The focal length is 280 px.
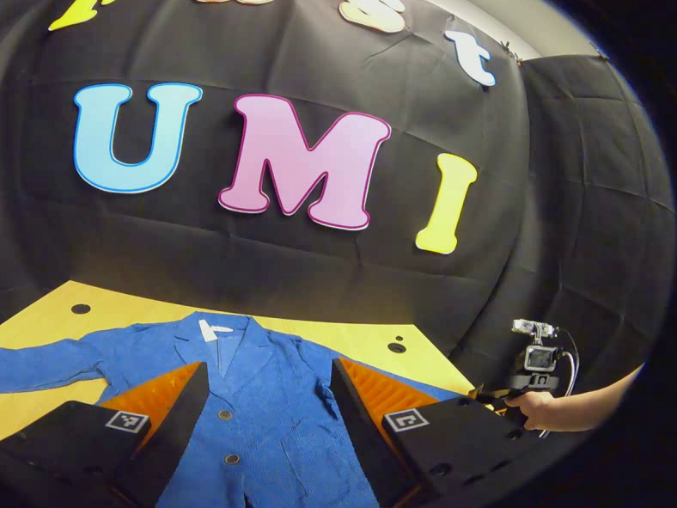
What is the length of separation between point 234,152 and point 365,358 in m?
0.58

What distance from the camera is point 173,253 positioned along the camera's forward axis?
532 mm

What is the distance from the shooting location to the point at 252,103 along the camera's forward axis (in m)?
0.43

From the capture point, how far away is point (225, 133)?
45.6 cm

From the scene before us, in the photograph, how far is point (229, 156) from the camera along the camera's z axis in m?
0.48

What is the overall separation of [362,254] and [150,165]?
1.701ft

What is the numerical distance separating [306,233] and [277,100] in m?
0.33

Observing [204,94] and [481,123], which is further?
[481,123]

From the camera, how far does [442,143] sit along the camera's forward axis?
1.860ft

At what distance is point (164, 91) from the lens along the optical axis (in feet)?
1.21

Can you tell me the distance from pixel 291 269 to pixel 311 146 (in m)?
0.32

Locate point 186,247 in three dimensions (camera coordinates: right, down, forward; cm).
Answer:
(-33.2, -1.6, 53.5)

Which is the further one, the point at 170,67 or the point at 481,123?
the point at 481,123

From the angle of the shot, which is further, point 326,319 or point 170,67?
point 326,319

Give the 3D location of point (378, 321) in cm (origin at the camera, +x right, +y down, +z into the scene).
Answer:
(12.0, 21.5, 75.5)

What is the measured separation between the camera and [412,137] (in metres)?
0.55

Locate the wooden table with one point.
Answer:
[2, 410]

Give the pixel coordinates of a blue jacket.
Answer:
(242, 419)

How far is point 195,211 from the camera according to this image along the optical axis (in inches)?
20.00
